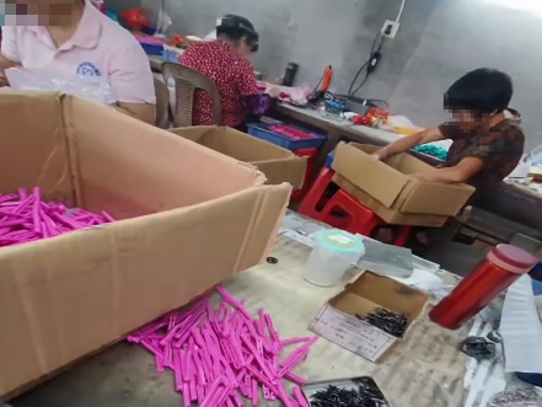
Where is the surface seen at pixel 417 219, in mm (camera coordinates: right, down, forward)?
(569, 77, 1505)

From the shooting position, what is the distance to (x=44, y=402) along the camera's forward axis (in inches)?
12.30

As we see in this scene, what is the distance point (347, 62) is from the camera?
2848 millimetres

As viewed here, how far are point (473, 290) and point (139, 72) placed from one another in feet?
3.80

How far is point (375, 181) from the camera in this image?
154.0 cm

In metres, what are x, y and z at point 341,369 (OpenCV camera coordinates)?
(0.090, 0.273, 0.430)

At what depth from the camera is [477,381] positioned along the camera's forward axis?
1.494 feet

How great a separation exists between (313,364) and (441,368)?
0.20 meters

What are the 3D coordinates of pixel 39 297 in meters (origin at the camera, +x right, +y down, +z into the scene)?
(-0.138, 0.072, 0.224)

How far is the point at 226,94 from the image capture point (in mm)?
2307

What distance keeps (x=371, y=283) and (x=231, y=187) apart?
30.9cm

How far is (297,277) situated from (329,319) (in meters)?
0.17

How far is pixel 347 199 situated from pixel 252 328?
129.2cm

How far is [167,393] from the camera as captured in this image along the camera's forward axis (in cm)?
34.3

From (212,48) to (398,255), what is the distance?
1988 millimetres

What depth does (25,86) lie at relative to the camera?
0.83 meters

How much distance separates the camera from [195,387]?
0.34 metres

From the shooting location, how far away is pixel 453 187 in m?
1.42
